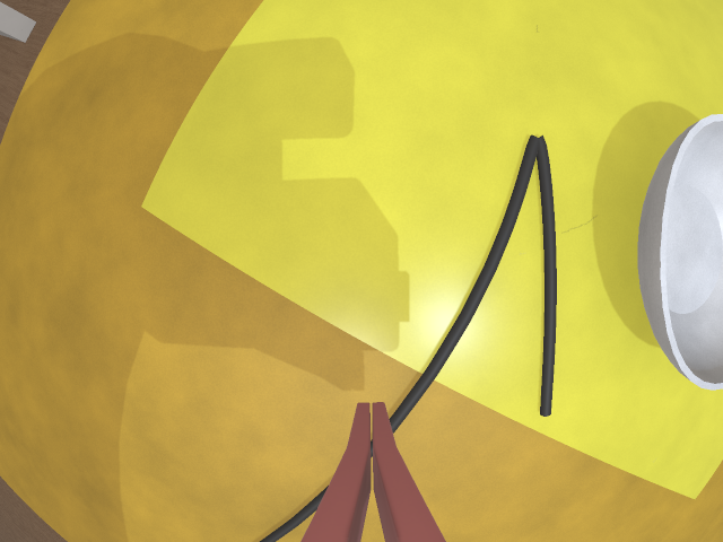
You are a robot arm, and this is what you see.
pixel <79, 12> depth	13.6 cm
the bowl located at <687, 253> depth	12.9 cm
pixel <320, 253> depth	14.2 cm
